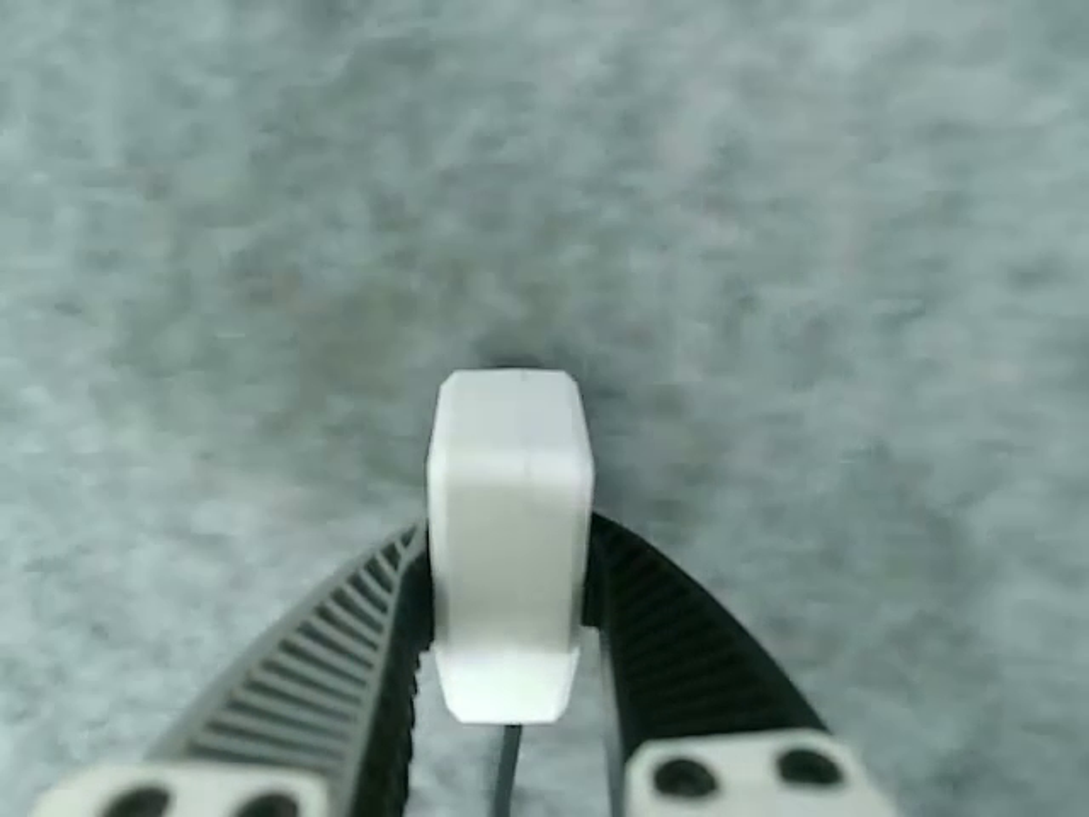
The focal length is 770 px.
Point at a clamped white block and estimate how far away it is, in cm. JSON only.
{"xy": [506, 477], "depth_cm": 10.1}
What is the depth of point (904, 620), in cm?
12.5
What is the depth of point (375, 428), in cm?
12.8
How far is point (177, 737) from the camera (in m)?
0.08
